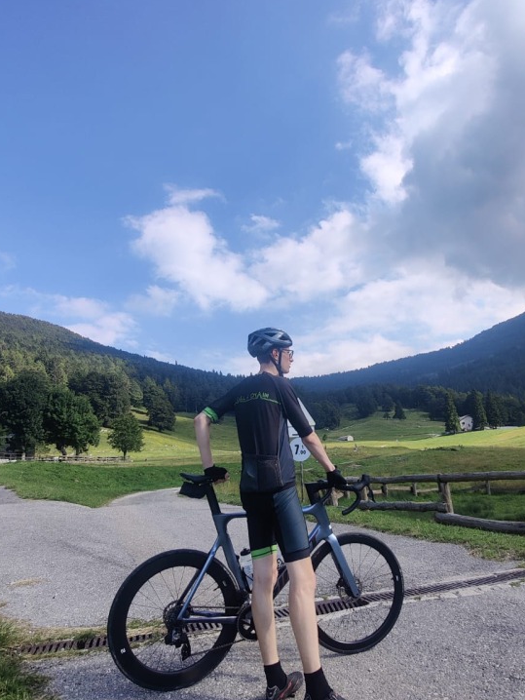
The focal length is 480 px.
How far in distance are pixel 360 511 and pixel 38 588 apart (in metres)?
10.5

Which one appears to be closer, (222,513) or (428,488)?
(222,513)

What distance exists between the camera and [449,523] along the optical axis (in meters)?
12.9

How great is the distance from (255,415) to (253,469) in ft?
1.28

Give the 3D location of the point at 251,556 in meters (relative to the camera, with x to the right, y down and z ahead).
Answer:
(-0.07, 1.54, 3.52)

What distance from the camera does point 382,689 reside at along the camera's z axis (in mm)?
3301

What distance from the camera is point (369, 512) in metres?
15.1

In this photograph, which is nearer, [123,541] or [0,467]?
[123,541]

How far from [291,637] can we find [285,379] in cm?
254

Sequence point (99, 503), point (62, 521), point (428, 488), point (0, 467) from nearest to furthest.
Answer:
point (62, 521)
point (99, 503)
point (428, 488)
point (0, 467)

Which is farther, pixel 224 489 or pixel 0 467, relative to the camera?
pixel 0 467

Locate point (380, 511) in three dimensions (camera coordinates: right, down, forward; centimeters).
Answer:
(420, 577, 1654)

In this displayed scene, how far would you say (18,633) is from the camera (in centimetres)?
463

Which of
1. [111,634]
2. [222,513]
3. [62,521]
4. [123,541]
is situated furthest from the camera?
[62,521]

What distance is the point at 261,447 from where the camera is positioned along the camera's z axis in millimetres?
3496

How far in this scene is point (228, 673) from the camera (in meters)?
3.77

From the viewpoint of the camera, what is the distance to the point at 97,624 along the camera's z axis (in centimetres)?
500

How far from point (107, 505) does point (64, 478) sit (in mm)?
16049

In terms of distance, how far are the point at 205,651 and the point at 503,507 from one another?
2455cm

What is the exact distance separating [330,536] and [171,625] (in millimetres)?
1497

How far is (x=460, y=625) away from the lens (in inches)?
172

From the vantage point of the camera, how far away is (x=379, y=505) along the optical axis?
16567 mm

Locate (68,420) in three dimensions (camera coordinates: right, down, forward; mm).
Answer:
(-32038, 12176, 82011)
